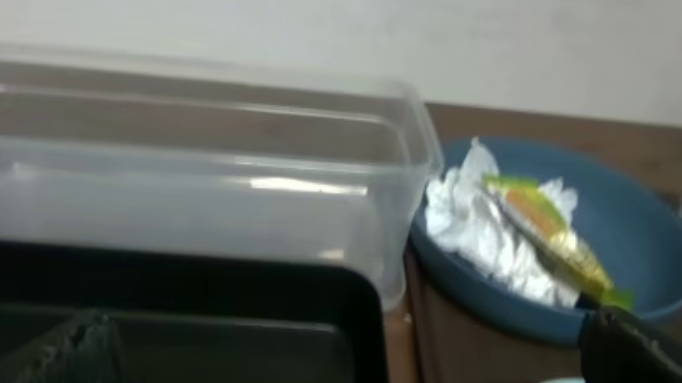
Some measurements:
(1) In the picture, would the black tray located at (254,370) be moved right or left to get to the bowl located at (635,233)?
Solution: right
(2) Measured from the bowl located at (635,233), is the black tray located at (254,370) up or down in the camera frame?
Solution: down
